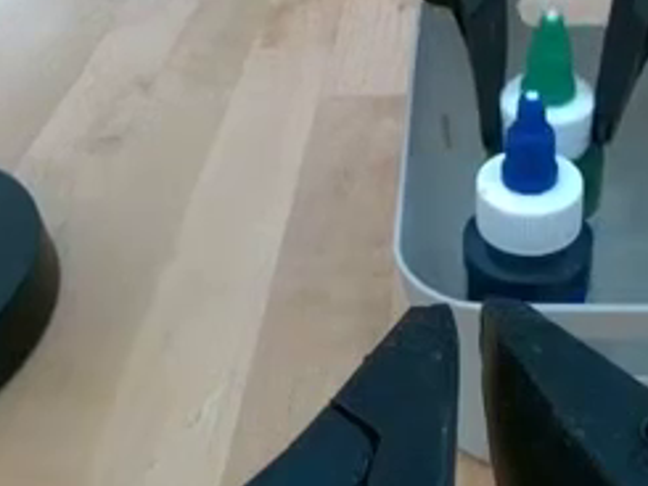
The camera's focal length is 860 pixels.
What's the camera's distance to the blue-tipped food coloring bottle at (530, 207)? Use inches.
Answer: 8.2 in, roughly.
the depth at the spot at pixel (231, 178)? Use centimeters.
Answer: It's 39.7 cm away.
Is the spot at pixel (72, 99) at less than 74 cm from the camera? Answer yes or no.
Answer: Yes.
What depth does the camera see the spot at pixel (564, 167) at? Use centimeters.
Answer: I'd say 21.5 cm.
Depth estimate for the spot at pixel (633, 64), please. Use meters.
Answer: Approximately 0.239 m.
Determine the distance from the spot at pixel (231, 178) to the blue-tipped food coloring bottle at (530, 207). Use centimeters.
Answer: 21.2 cm
